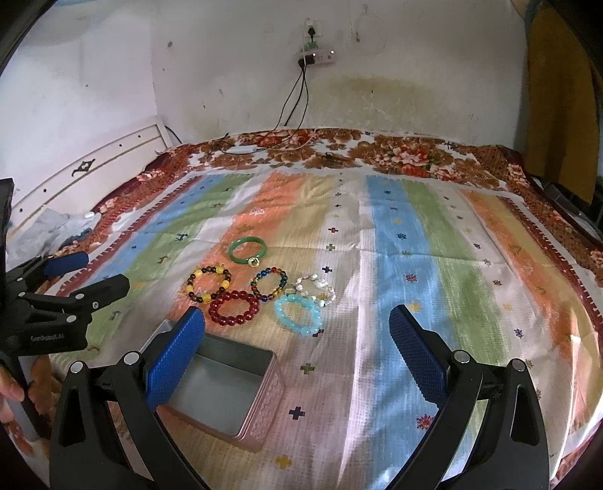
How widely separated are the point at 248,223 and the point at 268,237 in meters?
0.083

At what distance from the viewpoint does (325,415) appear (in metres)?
0.190

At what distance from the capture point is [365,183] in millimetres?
668

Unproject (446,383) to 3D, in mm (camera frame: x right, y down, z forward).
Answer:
(50, 47, 57)

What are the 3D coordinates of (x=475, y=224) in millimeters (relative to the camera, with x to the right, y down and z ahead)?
(454, -60, 475)

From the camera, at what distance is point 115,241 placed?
1.662 ft

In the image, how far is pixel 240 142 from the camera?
1063mm

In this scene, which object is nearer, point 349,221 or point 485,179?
point 349,221

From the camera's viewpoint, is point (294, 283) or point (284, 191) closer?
point (294, 283)

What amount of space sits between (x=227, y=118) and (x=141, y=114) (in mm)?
554

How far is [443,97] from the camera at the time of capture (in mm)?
772

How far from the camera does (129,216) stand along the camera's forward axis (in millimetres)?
616

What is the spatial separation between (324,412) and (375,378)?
0.237ft

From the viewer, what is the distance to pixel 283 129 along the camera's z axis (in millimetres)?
1055

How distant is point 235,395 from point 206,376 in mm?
46

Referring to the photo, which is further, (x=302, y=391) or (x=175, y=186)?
(x=175, y=186)

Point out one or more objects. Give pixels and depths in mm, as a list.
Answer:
- striped cloth (414, 245): 417 mm
- tin (230, 381): 230 mm

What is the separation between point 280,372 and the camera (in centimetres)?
20.9
